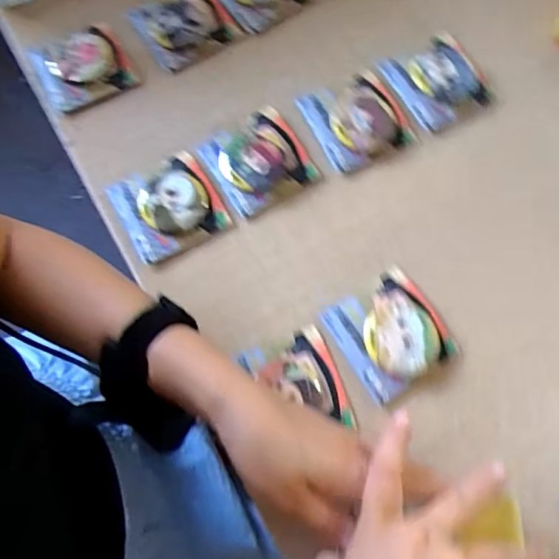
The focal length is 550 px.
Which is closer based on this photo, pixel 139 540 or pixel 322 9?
pixel 139 540

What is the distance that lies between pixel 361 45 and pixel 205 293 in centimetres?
28.7

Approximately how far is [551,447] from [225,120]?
388 millimetres

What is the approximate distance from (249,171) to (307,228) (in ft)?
0.234

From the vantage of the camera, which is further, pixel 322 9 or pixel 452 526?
pixel 322 9

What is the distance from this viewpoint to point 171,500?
53.5 cm

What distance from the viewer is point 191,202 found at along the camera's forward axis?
47.7cm

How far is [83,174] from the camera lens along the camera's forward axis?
0.509 meters

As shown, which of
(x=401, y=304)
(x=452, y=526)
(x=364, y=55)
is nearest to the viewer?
(x=452, y=526)

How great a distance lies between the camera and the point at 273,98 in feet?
1.716

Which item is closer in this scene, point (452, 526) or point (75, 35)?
point (452, 526)

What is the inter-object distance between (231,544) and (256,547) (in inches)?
1.17

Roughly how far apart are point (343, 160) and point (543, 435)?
0.277 meters

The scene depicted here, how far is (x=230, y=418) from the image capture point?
0.311 metres

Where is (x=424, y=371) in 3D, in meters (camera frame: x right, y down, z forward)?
(0.112, 0.071, 0.426)

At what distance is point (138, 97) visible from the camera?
20.73 inches

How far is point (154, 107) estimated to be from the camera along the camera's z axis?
0.522m

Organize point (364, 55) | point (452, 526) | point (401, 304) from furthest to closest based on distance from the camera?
point (364, 55) > point (401, 304) > point (452, 526)

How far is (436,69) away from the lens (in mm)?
509

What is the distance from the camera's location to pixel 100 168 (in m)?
0.521

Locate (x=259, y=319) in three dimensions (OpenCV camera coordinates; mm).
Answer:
(-17, 33, 452)

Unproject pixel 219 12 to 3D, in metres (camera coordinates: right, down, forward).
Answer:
(-0.061, -0.268, 0.556)
